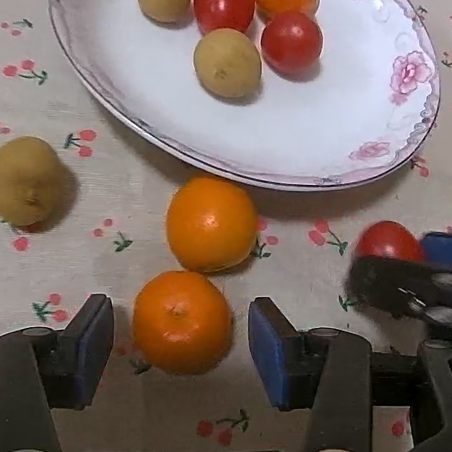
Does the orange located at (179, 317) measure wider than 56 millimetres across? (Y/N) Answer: N
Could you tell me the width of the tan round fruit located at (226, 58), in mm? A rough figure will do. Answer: 29 millimetres
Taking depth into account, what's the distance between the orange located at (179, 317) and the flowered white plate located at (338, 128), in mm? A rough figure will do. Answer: 122 millimetres
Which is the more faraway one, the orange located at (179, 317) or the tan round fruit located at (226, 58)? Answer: the tan round fruit
